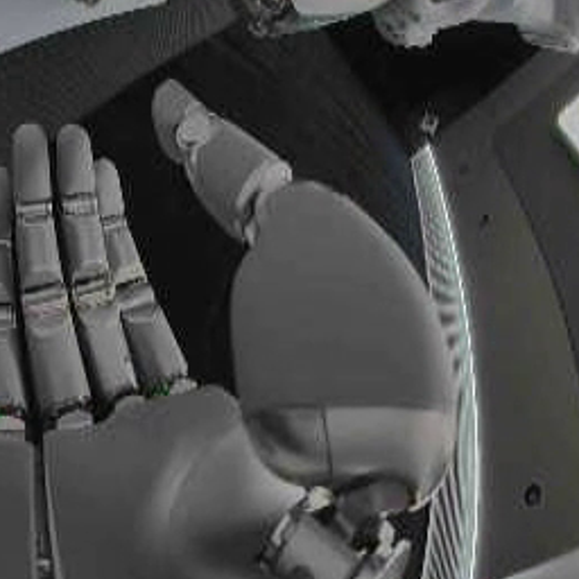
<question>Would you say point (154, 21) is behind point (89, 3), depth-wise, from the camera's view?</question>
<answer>Yes</answer>
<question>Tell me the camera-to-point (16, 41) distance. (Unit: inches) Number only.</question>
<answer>4.0</answer>
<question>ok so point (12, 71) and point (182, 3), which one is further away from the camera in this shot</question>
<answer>point (182, 3)</answer>
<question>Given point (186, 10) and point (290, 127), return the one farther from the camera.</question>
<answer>point (290, 127)</answer>
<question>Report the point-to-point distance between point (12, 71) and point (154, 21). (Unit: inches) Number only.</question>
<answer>8.1</answer>
